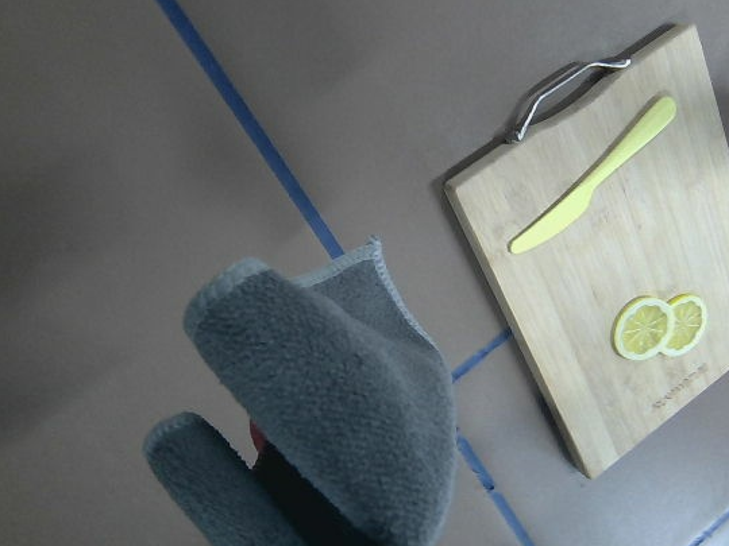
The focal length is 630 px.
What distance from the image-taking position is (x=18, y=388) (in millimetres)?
392

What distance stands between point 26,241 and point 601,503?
55.7 centimetres

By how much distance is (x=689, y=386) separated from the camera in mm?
596

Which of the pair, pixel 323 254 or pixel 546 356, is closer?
pixel 323 254

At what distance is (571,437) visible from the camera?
1.834 ft

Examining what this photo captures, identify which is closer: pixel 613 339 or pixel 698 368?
pixel 613 339

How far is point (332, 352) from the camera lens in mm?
158

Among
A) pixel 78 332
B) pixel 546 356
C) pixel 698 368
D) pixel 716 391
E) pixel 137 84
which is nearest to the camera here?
pixel 137 84

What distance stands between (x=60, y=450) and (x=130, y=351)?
0.081 m

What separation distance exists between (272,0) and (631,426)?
47.7cm

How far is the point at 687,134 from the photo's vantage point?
19.90 inches

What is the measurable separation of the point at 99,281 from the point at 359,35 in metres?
0.227

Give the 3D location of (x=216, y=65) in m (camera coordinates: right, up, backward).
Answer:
(-0.090, 0.126, -0.379)

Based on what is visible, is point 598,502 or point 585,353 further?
point 598,502

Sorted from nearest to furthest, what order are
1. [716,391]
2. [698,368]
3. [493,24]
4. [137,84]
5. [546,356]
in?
1. [137,84]
2. [493,24]
3. [546,356]
4. [698,368]
5. [716,391]

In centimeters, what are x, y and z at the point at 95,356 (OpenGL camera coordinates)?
(-17.2, -5.3, -40.3)

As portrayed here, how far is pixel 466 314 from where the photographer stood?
499mm

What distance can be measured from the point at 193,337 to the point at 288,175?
267 millimetres

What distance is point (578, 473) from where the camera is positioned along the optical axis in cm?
59.8

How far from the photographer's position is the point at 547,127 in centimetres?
45.7

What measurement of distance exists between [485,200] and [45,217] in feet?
0.950

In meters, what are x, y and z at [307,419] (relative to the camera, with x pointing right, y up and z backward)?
(-0.014, -0.036, -0.153)

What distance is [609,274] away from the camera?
51.9 cm
